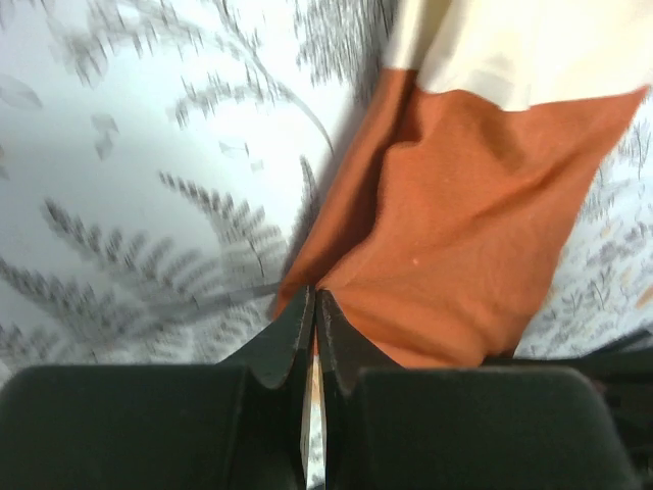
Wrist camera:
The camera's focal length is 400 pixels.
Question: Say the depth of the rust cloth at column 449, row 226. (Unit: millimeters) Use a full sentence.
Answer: The range from the camera to the rust cloth at column 449, row 226 is 168 millimeters.

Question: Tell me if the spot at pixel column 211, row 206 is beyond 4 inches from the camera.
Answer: yes

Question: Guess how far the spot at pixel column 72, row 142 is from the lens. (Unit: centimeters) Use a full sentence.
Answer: Relative to the camera, the spot at pixel column 72, row 142 sits at a depth of 9.6 centimeters.

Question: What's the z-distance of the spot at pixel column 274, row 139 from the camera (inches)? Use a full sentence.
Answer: From where the picture was taken, the spot at pixel column 274, row 139 is about 4.7 inches away.

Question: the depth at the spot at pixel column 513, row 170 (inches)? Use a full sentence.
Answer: The spot at pixel column 513, row 170 lies at roughly 6.5 inches from the camera.

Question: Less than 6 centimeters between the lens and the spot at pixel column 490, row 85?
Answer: no

